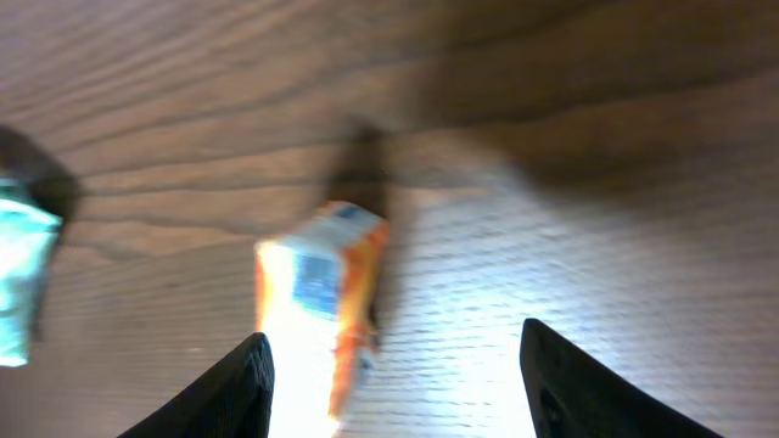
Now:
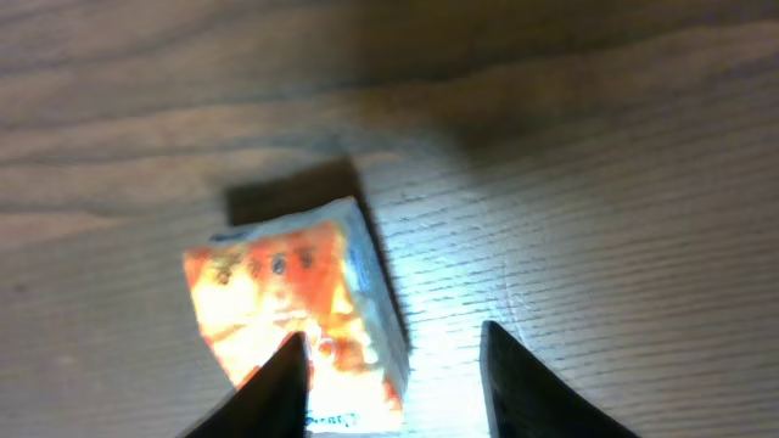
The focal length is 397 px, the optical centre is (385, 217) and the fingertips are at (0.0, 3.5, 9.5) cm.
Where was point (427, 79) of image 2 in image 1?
[509, 120]
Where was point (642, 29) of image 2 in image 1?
[748, 65]
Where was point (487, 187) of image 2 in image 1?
[568, 225]
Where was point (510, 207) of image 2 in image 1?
[594, 247]
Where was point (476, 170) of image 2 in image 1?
[557, 208]
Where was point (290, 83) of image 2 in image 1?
[383, 125]
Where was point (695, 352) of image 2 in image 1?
out of view
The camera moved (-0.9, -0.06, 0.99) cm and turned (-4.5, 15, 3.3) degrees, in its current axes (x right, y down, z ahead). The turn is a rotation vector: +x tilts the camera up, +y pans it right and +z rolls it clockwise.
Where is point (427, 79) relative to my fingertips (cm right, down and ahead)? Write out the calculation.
In image 1: (509, 120)
Lens distortion: small
Corrected for the turn = (509, 120) rotated by (4.5, -15, -3.3) degrees = (396, 87)
Disparity in x = 396 − 427 = -31 px
Pixels from centre = 396 − 385 = 11 px
Depth = (focal length × move right − pixels from centre × move ahead) / disparity = (397 × (-0.9) − 11 × 0.99) / (-31) = (-357.3 − 10.89) / (-31) = -368.19 / (-31) = 11.9 cm
Right of the camera = (x − centre x) × depth / focal length = (427 − 385) × 11.9 / 397 = 1.3 cm
Down from the camera = (y − centre y) × depth / focal length = (79 − 217) × 11.9 / 397 = -4.1 cm
From the fingertips = (right, down, depth) − fingertips = (1.3, -4.1, 11.9) − (0.0, 3.5, 9.5) = (1.3, -7.6, 2.4) cm
Between the fingers? no
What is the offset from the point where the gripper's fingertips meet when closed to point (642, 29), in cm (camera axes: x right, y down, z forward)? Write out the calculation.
In image 1: (748, 65)
Lens distortion: small
Corrected for the turn = (748, 65) rotated by (4.5, -15, -3.3) degrees = (591, 42)
Disparity in x = 591 − 642 = -51 px
Pixels from centre = 591 − 385 = 206 px
Depth = (focal length × move right − pixels from centre × move ahead) / disparity = (397 × (-0.9) − 206 × 0.99) / (-51) = (-357.3 − 203.94) / (-51) = -561.24 / (-51) = 11.0 cm
Right of the camera = (x − centre x) × depth / focal length = (642 − 385) × 11.0 / 397 = 7.1 cm
Down from the camera = (y − centre y) × depth / focal length = (29 − 217) × 11.0 / 397 = -5.2 cm
From the fingertips = (right, down, depth) − fingertips = (7.1, -5.2, 11.0) − (0.0, 3.5, 9.5) = (7.1, -8.7, 1.5) cm
Between the fingers? no
